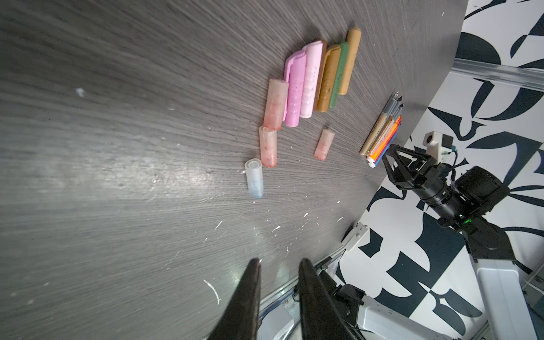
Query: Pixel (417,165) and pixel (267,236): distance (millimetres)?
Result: Approx. 359 millimetres.
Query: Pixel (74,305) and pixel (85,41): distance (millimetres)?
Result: Approx. 155 millimetres.
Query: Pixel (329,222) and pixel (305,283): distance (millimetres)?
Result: Approx. 418 millimetres.
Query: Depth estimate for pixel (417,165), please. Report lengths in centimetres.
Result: Approx. 41.3 centimetres.
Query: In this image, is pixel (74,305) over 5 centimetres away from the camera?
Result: Yes.
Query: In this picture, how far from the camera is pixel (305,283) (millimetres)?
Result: Approx. 76 millimetres.
